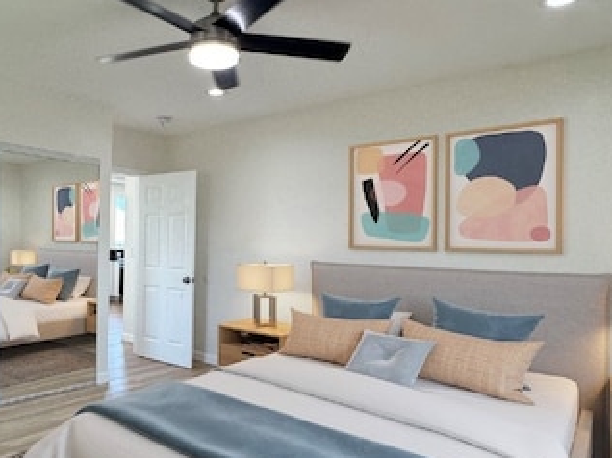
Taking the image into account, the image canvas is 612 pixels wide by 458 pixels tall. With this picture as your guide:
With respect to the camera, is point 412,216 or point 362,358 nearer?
point 362,358

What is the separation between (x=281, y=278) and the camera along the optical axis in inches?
168

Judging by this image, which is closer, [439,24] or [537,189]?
[439,24]

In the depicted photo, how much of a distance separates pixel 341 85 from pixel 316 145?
66cm

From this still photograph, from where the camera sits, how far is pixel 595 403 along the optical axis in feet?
11.3

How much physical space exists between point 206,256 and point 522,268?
2936mm

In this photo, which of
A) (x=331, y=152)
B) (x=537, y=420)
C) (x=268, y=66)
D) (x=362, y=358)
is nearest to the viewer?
(x=537, y=420)

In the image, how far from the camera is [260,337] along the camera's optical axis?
4299 mm

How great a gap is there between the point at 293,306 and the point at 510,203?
1.94m

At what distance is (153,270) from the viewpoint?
5.27m

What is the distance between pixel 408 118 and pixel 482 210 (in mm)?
928

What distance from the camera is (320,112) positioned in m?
4.56

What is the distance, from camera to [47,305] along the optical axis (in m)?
4.07

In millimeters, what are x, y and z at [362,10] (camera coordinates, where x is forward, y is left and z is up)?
(2836, -251, 1168)

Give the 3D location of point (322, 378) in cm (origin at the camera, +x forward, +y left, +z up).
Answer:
(267, -6, -84)

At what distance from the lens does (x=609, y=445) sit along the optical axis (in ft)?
11.3

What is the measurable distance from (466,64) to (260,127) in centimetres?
191

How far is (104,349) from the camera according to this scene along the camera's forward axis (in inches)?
166

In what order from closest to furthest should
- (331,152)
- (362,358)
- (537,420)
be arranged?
(537,420) → (362,358) → (331,152)

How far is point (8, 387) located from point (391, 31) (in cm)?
403

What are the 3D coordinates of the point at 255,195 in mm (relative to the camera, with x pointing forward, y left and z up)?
(4885, 575, 326)

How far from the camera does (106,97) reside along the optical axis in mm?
3956

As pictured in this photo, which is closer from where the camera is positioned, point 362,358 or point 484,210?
point 362,358
